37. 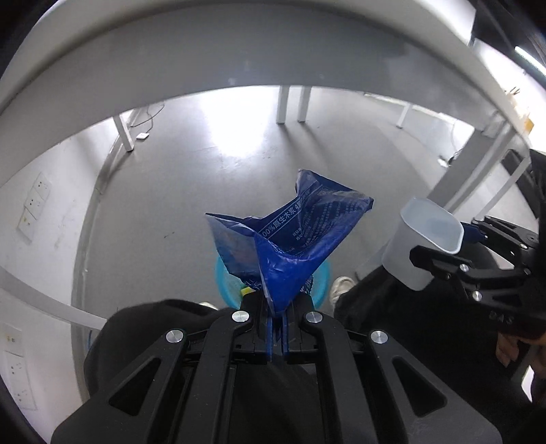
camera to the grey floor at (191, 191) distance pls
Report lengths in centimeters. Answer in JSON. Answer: {"estimate_cm": 86.9}
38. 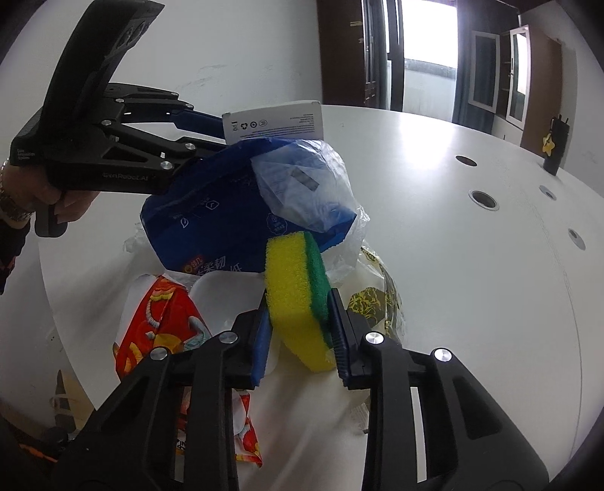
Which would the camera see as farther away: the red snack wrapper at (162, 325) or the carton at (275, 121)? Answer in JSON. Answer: {"estimate": "carton"}
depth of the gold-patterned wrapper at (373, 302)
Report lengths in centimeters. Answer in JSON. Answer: {"estimate_cm": 14.9}
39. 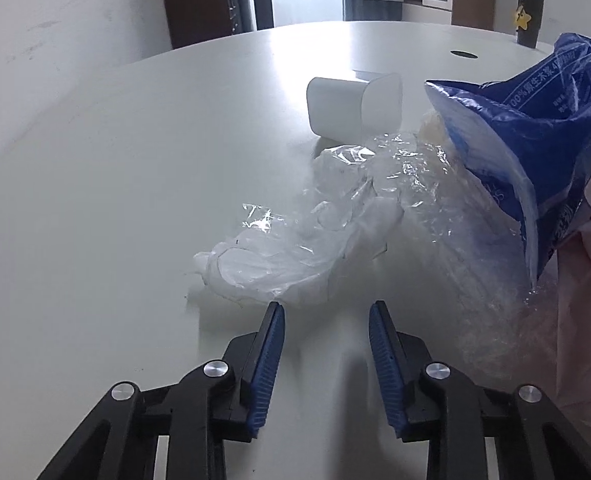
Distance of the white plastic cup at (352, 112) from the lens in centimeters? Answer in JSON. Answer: {"estimate_cm": 22.5}
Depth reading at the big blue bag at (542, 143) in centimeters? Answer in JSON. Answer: {"estimate_cm": 7.3}
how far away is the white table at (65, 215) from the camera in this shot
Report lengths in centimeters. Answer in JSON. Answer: {"estimate_cm": 23.9}
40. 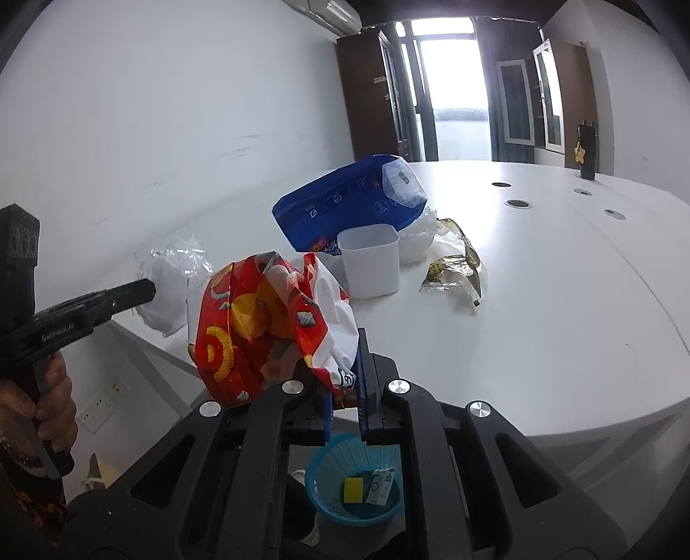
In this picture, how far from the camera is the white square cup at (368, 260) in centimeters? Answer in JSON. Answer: {"estimate_cm": 25.2}
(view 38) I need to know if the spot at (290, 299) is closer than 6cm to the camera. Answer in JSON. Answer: {"estimate": false}
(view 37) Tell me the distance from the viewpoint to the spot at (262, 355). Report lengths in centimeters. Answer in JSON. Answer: {"estimate_cm": 6.9}
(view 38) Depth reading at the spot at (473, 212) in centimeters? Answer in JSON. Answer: {"estimate_cm": 28.6}
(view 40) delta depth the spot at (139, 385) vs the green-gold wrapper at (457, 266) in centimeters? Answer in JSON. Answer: {"estimate_cm": 41.1}
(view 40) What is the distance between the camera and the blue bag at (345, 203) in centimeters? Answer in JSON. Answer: {"estimate_cm": 28.8}
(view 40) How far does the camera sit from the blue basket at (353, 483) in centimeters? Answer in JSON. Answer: {"estimate_cm": 62.4}
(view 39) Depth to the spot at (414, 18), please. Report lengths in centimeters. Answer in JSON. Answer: {"estimate_cm": 206.2}
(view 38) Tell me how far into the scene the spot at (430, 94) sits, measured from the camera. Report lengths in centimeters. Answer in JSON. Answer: {"estimate_cm": 231.8}
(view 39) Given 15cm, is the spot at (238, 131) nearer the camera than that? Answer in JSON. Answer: {"estimate": false}
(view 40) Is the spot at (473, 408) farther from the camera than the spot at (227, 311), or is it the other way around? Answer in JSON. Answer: {"estimate": "spot at (227, 311)"}
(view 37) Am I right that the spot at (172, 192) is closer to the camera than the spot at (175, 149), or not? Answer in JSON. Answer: {"estimate": true}
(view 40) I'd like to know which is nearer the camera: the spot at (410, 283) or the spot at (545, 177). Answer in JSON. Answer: {"estimate": "spot at (410, 283)"}
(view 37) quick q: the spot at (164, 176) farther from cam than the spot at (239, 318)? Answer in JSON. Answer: {"estimate": true}
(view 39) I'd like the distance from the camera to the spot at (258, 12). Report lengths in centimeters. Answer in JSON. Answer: {"estimate_cm": 253.3}
